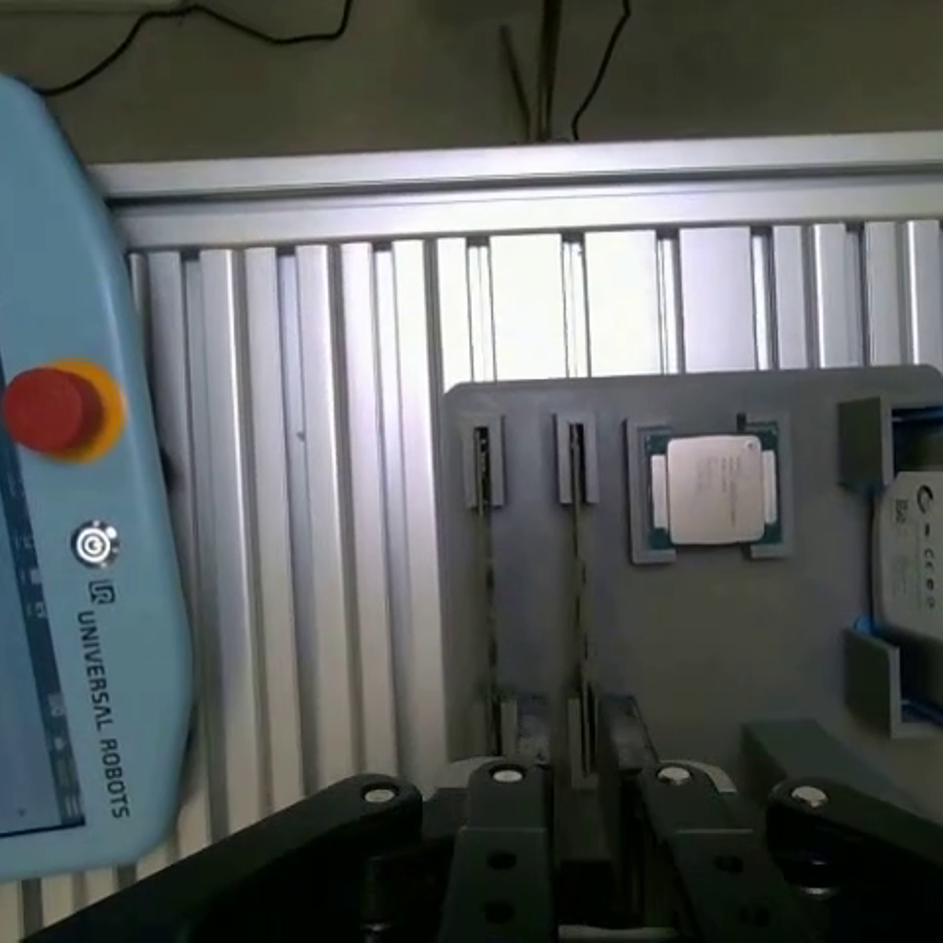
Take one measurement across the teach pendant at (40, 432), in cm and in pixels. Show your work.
Physical span ≈ 28.8 cm
Endpoints: (40, 101), (40, 875)
Span in pixels = 875 - 101 = 774 px
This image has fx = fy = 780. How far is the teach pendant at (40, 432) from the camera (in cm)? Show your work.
Distance = focal length * physical span / span in pixels = 780 * 28.8 / 774 = 29.0 cm
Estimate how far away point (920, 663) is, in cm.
27.9
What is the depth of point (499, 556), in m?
0.316
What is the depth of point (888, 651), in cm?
28.1
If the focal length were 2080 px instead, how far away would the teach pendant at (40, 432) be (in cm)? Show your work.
Distance = focal length * physical span / span in pixels = 2080 * 28.8 / 774 = 77.4 cm
